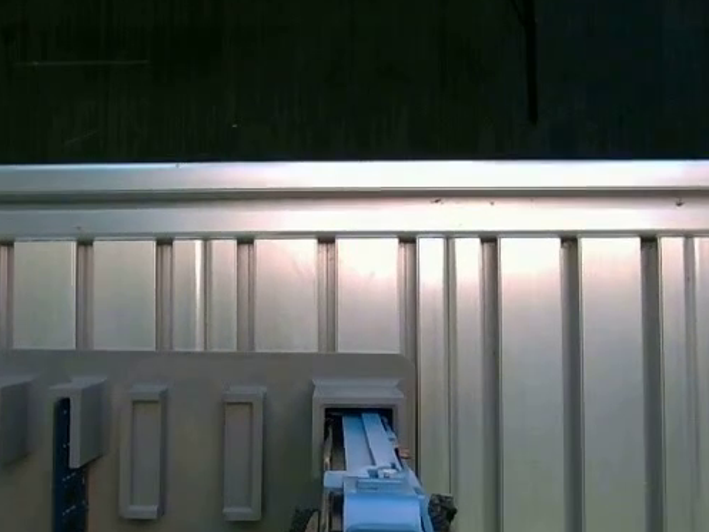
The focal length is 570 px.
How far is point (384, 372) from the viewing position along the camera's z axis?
266mm

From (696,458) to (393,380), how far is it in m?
0.155

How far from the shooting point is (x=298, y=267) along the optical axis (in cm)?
27.6

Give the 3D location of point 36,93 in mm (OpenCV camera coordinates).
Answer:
(-622, -337, 1092)

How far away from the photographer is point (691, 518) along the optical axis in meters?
0.274

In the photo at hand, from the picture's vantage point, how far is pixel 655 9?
1163 mm

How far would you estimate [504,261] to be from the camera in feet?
0.921

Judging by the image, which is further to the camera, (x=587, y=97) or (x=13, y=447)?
(x=587, y=97)

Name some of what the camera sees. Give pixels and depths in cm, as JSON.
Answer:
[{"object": "disk", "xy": [370, 508], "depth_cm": 12.1}, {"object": "fixture", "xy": [194, 372], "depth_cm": 26.1}]

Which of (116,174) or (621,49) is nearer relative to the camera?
(116,174)

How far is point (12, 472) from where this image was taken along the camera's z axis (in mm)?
254

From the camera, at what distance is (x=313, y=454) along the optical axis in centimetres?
25.7

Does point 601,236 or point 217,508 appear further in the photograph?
point 601,236

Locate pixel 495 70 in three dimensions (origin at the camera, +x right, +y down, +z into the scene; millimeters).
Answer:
(273, -379, 1127)

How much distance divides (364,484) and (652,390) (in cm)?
20.3

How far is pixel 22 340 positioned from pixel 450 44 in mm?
1039

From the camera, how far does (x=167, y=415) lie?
0.257 meters

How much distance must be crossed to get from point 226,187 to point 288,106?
87.3cm
